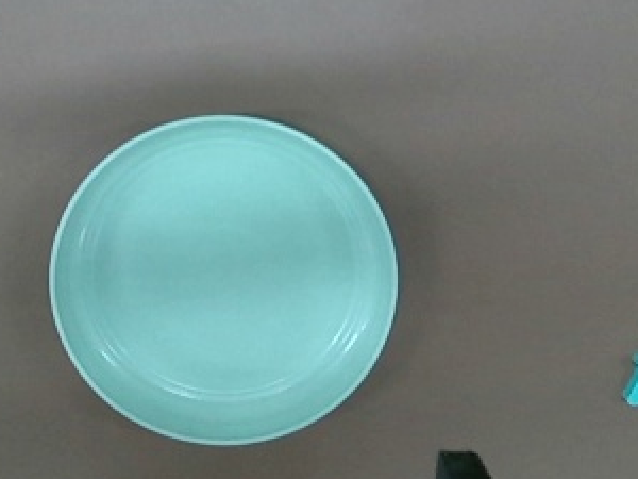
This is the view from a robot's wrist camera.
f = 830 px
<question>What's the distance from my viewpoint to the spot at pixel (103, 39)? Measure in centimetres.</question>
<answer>45.1</answer>
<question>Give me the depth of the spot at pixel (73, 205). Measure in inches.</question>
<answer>17.7</answer>
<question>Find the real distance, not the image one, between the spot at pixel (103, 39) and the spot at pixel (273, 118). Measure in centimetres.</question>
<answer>10.7</answer>
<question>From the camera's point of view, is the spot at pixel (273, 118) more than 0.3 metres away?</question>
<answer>Yes</answer>
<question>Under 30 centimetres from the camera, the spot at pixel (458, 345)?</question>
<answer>No</answer>
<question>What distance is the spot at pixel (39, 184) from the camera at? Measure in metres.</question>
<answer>0.473</answer>
